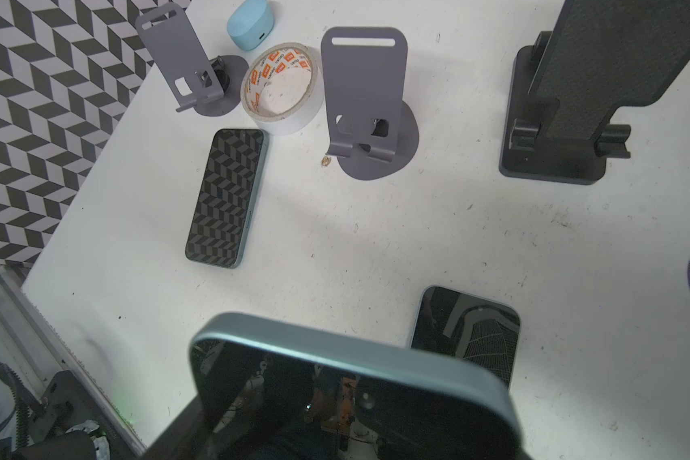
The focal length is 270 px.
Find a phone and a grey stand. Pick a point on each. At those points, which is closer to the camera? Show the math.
Phone: at (234, 162), depth ≈ 30.4 cm
Grey stand: at (372, 124), depth ≈ 21.0 cm
Depths: 21.0 < 30.4
Closer: grey stand
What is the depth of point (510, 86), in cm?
24.4
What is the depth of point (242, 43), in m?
0.335
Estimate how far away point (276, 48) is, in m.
0.306
